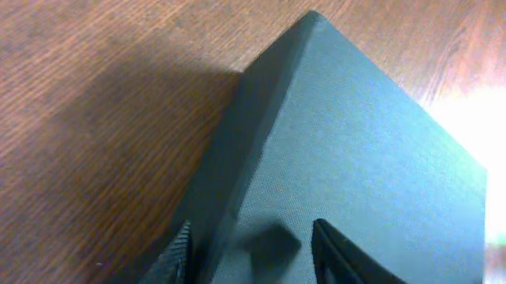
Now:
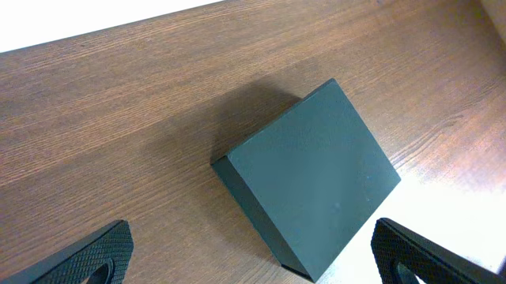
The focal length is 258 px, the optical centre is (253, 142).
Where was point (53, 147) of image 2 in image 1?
out of view
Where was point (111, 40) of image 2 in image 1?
out of view
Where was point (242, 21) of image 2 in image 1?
out of view
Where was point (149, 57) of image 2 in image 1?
out of view
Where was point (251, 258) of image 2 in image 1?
out of view
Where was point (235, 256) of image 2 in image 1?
out of view
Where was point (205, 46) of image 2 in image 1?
out of view
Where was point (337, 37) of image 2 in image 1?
out of view
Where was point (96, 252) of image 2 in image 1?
on the gripper
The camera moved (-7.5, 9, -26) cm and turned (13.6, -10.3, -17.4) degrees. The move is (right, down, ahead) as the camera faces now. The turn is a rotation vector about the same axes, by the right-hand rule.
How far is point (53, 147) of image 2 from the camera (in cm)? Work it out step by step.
In image 1: out of view, so can't triangulate
Depth: about 29.9 cm
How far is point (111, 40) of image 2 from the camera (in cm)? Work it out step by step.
In image 1: out of view, so can't triangulate
Depth: about 34.9 cm
